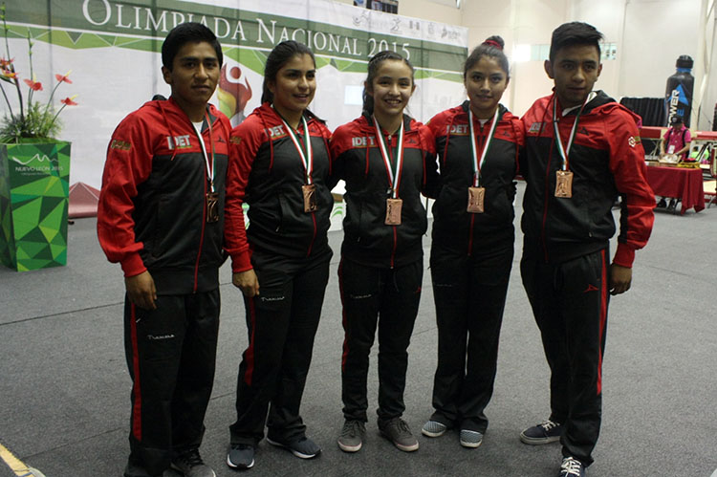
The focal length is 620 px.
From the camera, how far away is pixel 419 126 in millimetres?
2285

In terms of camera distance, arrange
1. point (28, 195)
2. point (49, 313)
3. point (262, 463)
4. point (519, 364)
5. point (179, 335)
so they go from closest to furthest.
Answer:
point (179, 335), point (262, 463), point (519, 364), point (49, 313), point (28, 195)

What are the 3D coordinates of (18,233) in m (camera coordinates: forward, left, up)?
(4.59, 2.52, 0.04)

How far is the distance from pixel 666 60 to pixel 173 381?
16.1 meters

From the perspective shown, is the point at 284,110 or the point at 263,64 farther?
the point at 263,64

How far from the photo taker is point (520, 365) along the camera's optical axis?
3141 mm

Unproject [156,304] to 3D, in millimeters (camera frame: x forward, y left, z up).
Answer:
(1789, 584, -190)

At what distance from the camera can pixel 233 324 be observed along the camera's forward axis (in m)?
3.63

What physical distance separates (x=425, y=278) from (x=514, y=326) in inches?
48.4

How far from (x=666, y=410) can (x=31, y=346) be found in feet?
10.1

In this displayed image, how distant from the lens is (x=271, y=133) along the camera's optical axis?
2020 millimetres

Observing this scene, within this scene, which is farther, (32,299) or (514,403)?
(32,299)

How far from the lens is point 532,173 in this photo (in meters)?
2.14

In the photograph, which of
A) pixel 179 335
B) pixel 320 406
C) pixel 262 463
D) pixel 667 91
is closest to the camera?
pixel 179 335

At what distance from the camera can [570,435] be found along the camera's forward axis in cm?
212

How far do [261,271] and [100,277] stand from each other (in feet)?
9.68

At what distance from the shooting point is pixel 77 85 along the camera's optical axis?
6.60 metres

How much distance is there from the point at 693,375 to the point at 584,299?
1.45m

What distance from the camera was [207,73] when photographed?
71.6 inches

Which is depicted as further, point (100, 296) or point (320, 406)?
point (100, 296)

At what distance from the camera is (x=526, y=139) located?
2.21 metres

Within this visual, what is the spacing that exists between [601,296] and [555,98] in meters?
0.69

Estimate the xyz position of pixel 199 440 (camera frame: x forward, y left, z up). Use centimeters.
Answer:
(206, 53, -67)
